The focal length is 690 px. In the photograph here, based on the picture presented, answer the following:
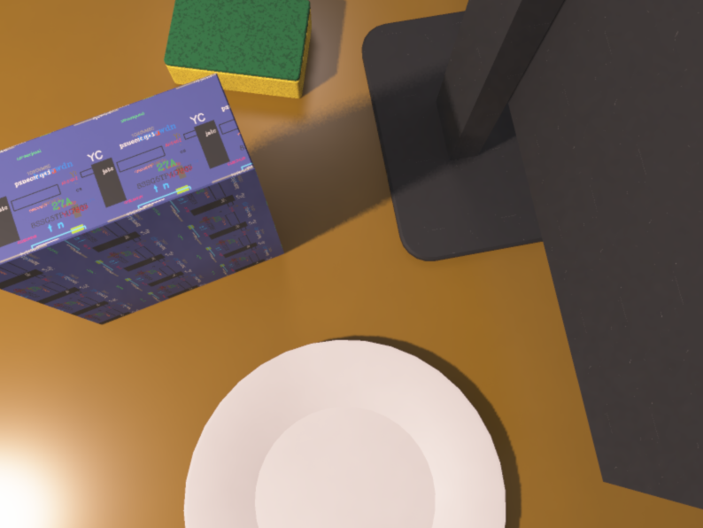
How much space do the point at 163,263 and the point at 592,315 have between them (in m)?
0.281

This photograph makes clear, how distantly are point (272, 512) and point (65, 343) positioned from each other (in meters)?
0.216

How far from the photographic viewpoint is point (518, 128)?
0.483m

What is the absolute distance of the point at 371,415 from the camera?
55.6 centimetres

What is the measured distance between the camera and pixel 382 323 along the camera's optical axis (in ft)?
1.887

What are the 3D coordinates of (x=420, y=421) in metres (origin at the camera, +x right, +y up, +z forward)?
(0.055, -0.125, 0.552)

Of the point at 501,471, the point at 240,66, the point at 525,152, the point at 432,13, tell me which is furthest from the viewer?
the point at 432,13

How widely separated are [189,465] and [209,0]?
0.385 metres

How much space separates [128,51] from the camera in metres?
0.620

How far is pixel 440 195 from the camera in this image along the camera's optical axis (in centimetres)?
58.8

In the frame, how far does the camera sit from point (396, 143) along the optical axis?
0.597m

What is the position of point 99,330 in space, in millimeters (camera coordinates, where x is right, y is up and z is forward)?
(-207, -54, 570)

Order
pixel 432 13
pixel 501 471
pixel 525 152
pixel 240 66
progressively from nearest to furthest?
pixel 525 152, pixel 501 471, pixel 240 66, pixel 432 13

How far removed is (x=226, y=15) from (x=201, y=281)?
22.5 cm

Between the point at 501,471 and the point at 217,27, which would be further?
the point at 217,27

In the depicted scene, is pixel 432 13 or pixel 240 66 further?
pixel 432 13

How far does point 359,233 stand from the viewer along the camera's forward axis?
1.937 ft

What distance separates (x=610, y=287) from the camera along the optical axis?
37.9 cm

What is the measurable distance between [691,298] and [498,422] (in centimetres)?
28.6

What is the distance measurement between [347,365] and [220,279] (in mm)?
129

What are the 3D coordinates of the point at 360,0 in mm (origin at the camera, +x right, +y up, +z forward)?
(9, 241, 635)

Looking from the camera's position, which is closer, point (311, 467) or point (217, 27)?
point (311, 467)

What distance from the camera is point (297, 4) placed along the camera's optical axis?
58.9 cm
